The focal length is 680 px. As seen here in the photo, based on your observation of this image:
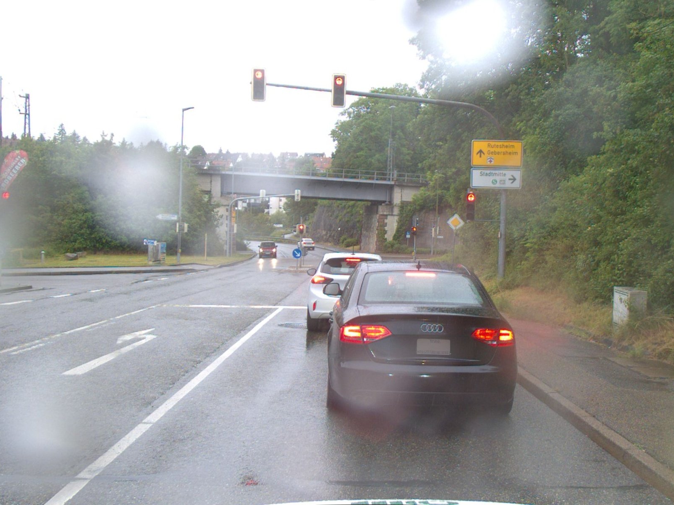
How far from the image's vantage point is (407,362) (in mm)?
5689

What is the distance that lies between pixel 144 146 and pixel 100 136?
430 cm

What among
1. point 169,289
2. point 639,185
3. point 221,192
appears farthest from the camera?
point 221,192

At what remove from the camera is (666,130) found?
11.1 meters

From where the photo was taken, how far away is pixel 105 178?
6545 cm

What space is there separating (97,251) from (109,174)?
35.1 feet

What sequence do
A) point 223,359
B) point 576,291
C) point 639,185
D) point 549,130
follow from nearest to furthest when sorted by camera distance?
point 223,359 < point 639,185 < point 576,291 < point 549,130

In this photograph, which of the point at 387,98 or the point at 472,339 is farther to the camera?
the point at 387,98

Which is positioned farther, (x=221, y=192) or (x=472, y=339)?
(x=221, y=192)

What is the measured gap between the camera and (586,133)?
66.5 ft

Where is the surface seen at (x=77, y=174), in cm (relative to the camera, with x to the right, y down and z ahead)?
(-2329, -673, 6232)

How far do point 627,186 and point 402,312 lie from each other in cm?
926

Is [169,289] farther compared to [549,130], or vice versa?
[169,289]

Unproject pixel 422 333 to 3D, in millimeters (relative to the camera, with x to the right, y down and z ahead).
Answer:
(712, 646, 5635)

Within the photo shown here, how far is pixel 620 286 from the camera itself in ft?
41.0

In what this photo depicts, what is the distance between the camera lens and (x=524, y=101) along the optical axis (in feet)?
87.0

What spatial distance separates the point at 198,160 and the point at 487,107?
45620 millimetres

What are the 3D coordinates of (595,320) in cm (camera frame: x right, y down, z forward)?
(489, 123, 1267)

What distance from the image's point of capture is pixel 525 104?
30848mm

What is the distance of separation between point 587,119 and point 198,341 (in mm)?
14405

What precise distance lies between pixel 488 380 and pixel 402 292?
99 cm

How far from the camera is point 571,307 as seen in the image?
1470 centimetres

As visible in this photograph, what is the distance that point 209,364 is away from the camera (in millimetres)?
9022
